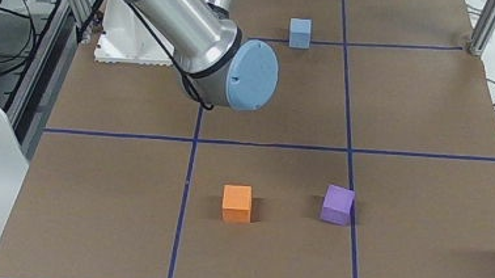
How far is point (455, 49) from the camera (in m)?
1.444
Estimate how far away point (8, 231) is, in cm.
110.8
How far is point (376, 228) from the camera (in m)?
1.110
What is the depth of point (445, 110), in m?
1.312
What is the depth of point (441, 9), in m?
1.561
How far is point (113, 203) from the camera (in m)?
1.141
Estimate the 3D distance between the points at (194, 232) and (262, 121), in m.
0.363
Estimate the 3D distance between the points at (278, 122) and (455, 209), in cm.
48.6
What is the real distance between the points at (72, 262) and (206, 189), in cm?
33.8
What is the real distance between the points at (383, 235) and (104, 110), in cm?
79.2
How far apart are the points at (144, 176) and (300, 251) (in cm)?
42.1
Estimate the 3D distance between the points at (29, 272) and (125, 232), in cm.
21.4
